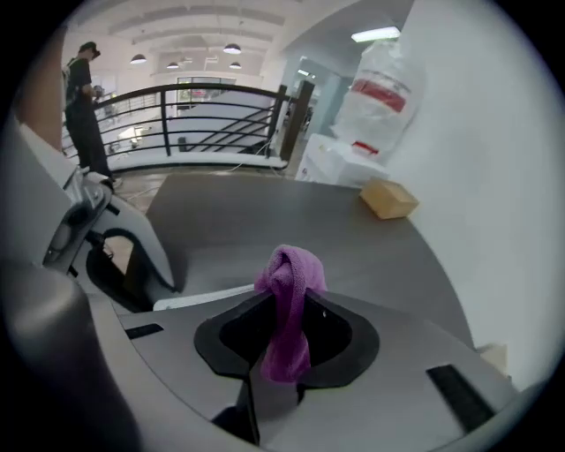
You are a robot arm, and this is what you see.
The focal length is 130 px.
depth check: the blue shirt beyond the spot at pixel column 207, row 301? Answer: not in frame
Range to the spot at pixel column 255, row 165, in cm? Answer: 176 cm
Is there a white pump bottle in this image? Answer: no
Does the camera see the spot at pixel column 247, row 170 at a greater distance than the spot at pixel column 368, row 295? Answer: yes
